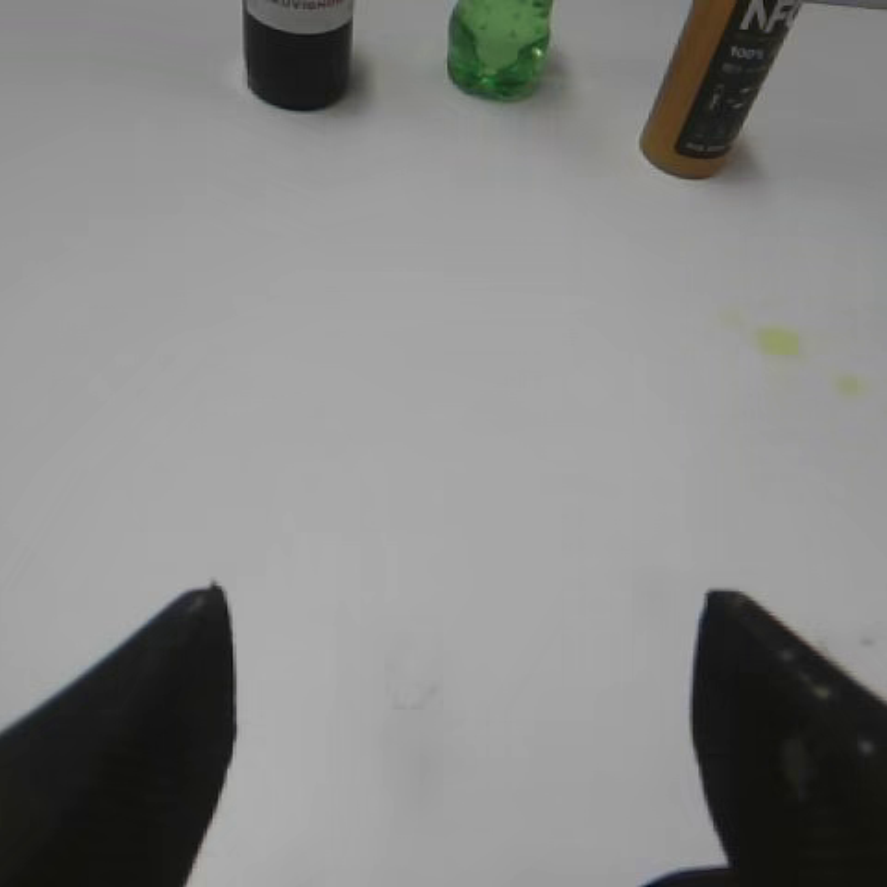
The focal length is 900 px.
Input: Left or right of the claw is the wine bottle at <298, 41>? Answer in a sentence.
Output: To bring the tool in line with the wine bottle at <298, 41>, nudge it left.
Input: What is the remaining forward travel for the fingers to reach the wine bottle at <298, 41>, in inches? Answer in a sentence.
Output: Looking down the gripper's axis, the fingertips are behind the wine bottle at <298, 41> by 16.0 in.
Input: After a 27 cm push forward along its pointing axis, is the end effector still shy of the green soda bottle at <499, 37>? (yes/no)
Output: yes
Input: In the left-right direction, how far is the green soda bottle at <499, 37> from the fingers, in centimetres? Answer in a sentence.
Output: The lateral offset of the green soda bottle at <499, 37> from the gripper fingertips is 2.3 cm to the right.
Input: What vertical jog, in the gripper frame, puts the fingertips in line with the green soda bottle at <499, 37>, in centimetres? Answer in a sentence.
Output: The gripper's vertical error to the green soda bottle at <499, 37>, expressed in its own frame, is 9.2 cm up.
